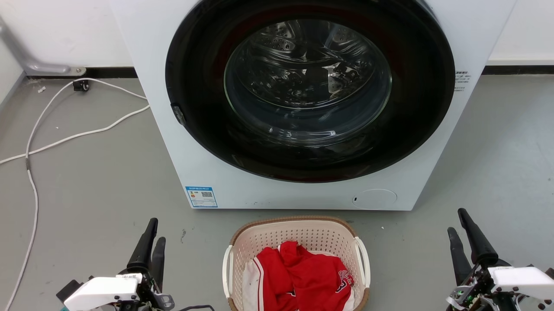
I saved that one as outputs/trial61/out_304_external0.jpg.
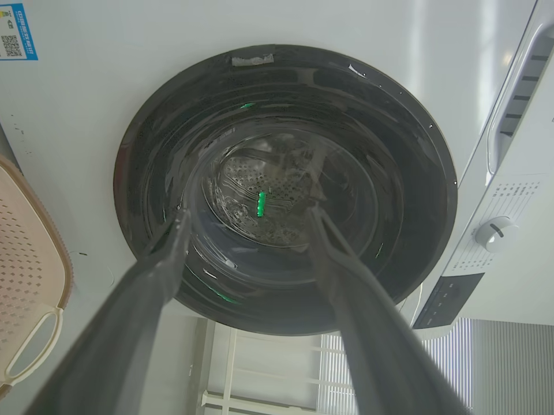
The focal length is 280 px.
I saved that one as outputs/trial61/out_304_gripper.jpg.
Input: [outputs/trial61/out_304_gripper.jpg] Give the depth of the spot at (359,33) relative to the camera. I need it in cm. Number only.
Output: 31
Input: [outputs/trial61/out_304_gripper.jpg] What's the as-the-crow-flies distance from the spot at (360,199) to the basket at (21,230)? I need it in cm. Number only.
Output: 51
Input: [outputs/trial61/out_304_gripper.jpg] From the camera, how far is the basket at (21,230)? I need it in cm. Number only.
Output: 39
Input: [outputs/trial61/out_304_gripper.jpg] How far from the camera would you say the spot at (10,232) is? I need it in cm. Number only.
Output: 39
